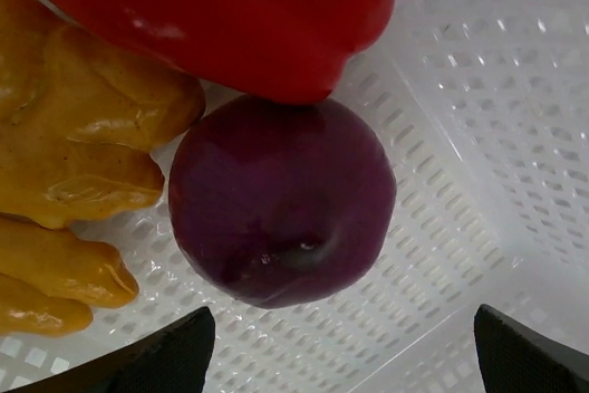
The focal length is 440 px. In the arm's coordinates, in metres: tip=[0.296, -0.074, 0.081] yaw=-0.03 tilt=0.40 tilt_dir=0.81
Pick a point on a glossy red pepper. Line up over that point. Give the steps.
Glossy red pepper: pixel (243, 37)
Where the gripper would land: (334, 295)
Error right in the picture ≈ -0.022 m
Error up in the picture ≈ 0.085 m
Picture right, in the arm's axes = (cos(yaw), sin(yaw)) = (cos(-0.03), sin(-0.03)) = (1.000, -0.030)
Picture up, in the arm's axes = (-sin(yaw), cos(yaw)) = (0.030, 1.000)
Move = error right × picture right + error up × picture up = -0.022 × (1.000, -0.030) + 0.085 × (0.030, 1.000) = (-0.019, 0.086) m
Goal = tip + move = (0.296, -0.074) + (-0.019, 0.086) = (0.277, 0.012) m
Distance to move = √((-0.019)² + 0.086²) = 0.088 m
Already lined up (within 0.02 m)? 0.088 ≥ 0.02, so no
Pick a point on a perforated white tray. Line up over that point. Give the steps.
Perforated white tray: pixel (522, 137)
Where the gripper would land: (334, 295)
Error right in the picture ≈ 0.080 m
Error up in the picture ≈ 0.045 m
Picture right, in the arm's axes = (cos(yaw), sin(yaw)) = (cos(-0.03), sin(-0.03)) = (1.000, -0.030)
Picture up, in the arm's axes = (-sin(yaw), cos(yaw)) = (0.030, 1.000)
Move = error right × picture right + error up × picture up = 0.080 × (1.000, -0.030) + 0.045 × (0.030, 1.000) = (0.081, 0.043) m
Goal = tip + move = (0.296, -0.074) + (0.081, 0.043) = (0.377, -0.031) m
Distance to move = √(0.081² + 0.043²) = 0.092 m
Already lined up (within 0.02 m)? 0.092 ≥ 0.02, so no
